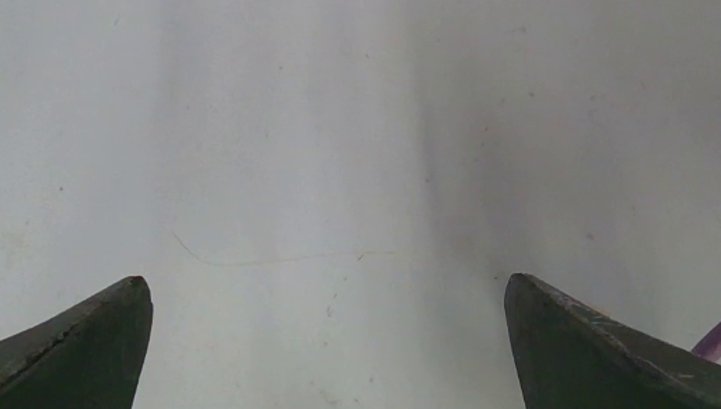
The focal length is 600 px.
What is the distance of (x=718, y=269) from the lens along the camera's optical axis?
46.5 cm

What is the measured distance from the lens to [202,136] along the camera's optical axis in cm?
47.3

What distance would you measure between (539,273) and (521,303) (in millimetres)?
327

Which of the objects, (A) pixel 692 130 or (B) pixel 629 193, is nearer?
(B) pixel 629 193

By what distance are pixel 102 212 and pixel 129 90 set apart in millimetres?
110

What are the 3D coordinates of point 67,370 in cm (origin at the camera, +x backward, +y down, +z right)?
(-9.9, 2.8, -5.0)

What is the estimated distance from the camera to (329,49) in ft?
1.72

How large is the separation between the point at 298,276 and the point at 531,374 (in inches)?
12.23

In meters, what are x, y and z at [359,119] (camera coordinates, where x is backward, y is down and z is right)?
(-0.494, -0.069, -0.002)

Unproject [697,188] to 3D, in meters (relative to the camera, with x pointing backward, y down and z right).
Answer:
(-0.496, -0.013, 0.273)

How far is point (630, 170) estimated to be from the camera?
49.8 centimetres

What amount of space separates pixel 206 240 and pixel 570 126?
0.31m

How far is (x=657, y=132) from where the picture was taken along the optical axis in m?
0.52

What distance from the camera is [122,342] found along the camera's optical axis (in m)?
0.12

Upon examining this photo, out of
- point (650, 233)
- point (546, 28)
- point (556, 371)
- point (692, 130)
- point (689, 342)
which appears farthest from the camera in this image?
point (546, 28)

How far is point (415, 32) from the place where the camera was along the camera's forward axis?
1.777ft

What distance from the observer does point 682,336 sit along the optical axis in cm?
43.9

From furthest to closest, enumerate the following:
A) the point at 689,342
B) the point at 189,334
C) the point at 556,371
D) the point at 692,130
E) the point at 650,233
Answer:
the point at 692,130, the point at 650,233, the point at 689,342, the point at 189,334, the point at 556,371

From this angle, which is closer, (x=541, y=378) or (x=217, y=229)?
(x=541, y=378)

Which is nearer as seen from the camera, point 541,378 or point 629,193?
point 541,378

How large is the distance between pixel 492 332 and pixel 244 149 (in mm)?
232

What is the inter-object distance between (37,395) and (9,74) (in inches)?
18.87

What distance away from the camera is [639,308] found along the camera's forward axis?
445mm
